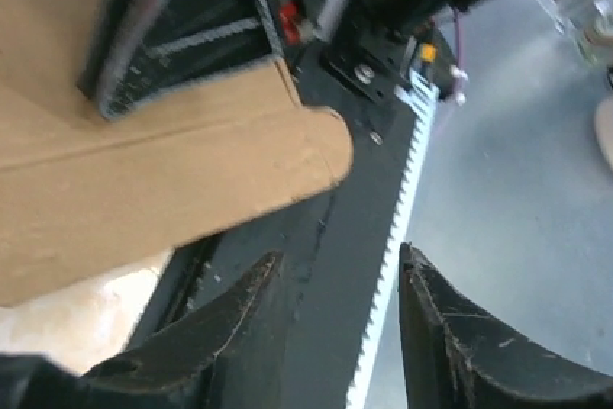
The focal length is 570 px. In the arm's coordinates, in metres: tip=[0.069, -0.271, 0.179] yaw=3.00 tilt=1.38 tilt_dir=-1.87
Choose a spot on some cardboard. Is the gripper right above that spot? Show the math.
Cardboard: pixel (42, 195)
Spot straight below the gripper: (124, 350)
Error right in the image ≈ -0.059 m
Error up in the image ≈ 0.043 m
Image right, in the arm's axes = (cos(yaw), sin(yaw)) = (cos(3.00), sin(3.00)) = (-0.990, 0.141)
Image up, in the arm's axes = (-sin(yaw), cos(yaw)) = (-0.141, -0.990)
Move = error right × image right + error up × image up = -0.059 × (-0.990, 0.141) + 0.043 × (-0.141, -0.990) = (0.052, -0.051) m
New position = tip + move = (0.069, -0.271) + (0.052, -0.051) = (0.121, -0.322) m
Distance to move = √(0.052² + (-0.051)²) = 0.073 m
Lined up (within 0.02 m)? 0.073 ≥ 0.02, so no
